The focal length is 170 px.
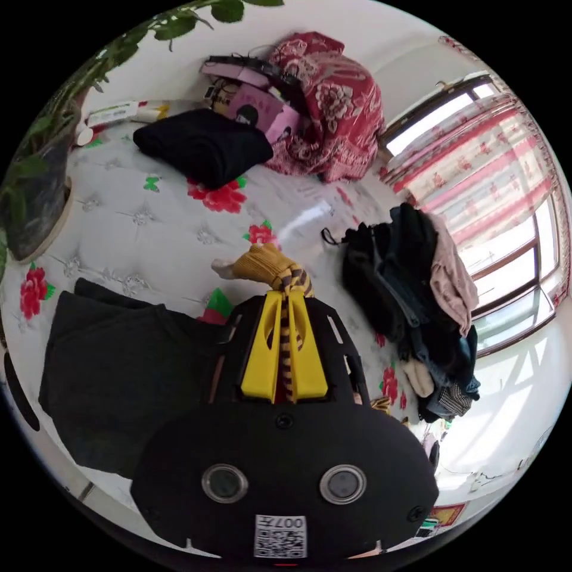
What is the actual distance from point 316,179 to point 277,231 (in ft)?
1.986

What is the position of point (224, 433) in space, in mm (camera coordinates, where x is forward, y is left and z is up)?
(41, 21, -47)

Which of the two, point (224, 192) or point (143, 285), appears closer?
point (143, 285)

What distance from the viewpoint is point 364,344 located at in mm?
496

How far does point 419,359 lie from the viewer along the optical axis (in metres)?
0.560

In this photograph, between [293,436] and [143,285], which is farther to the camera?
[143,285]

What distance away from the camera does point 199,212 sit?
12.06 inches

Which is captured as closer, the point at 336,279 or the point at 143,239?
the point at 143,239

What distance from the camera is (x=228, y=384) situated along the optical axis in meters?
0.061

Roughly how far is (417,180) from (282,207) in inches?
61.67

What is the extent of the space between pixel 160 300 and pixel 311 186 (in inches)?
30.31

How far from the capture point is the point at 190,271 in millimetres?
260

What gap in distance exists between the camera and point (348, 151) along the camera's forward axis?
2.577 ft

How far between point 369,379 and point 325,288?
1.082 feet

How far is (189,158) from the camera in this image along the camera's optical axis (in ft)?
0.866

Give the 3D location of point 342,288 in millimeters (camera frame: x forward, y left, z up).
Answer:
(518, -176, 6)

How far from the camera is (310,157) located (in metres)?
0.591

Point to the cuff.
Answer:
(262, 267)
